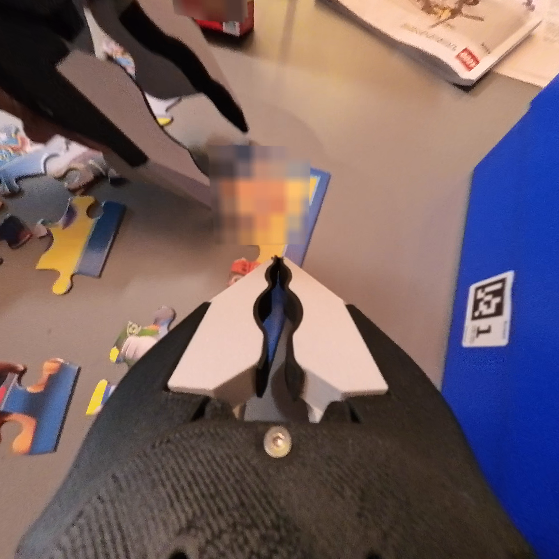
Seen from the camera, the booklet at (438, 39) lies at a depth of 0.23 m.
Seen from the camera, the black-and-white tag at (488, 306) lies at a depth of 0.13 m.
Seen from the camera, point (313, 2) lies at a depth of 0.25 m.
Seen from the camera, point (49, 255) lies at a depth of 0.17 m.
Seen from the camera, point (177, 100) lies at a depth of 0.21 m.
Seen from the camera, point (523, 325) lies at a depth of 0.10 m.
